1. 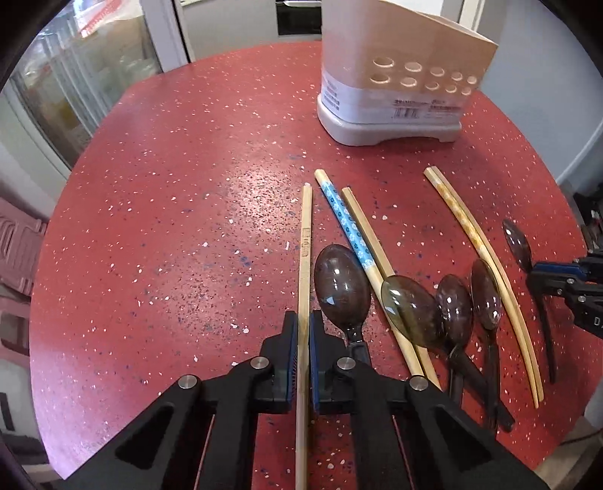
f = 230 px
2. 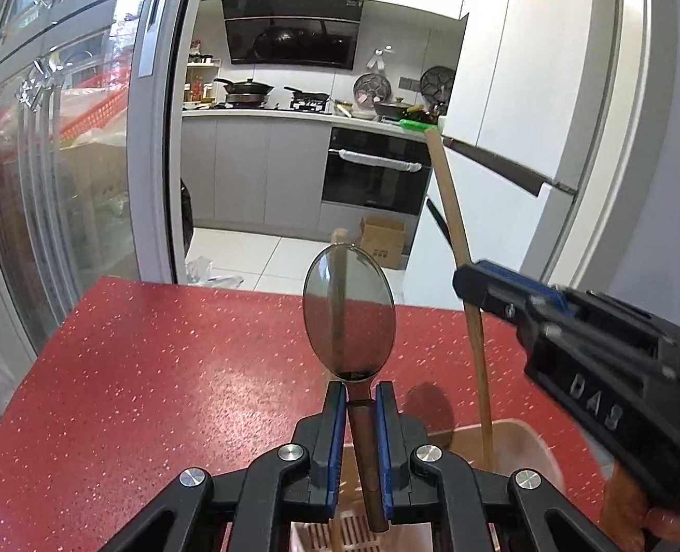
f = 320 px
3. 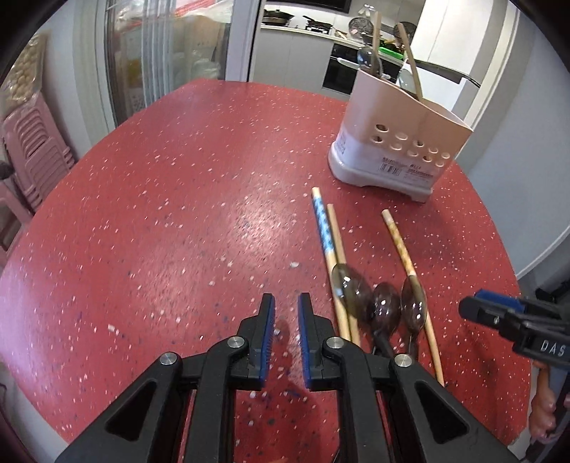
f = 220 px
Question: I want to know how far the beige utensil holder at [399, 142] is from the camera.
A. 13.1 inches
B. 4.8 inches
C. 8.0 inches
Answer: C

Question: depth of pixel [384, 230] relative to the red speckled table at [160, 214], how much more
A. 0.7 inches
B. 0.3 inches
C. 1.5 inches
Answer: C

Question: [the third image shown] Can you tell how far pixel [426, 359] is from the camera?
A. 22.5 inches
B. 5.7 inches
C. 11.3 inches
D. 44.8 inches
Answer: B

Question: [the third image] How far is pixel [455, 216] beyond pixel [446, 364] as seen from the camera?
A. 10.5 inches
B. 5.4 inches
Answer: B

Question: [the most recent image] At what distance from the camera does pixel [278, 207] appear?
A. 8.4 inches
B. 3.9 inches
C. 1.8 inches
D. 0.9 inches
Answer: A

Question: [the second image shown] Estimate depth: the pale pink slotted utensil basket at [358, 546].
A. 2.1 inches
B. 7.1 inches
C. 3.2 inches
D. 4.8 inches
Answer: B

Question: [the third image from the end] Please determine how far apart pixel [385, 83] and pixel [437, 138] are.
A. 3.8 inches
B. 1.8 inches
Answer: A

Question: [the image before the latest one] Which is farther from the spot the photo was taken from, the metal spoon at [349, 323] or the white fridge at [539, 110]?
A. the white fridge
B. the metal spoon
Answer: A

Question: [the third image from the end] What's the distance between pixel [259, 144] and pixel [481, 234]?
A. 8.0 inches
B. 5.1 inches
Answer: A

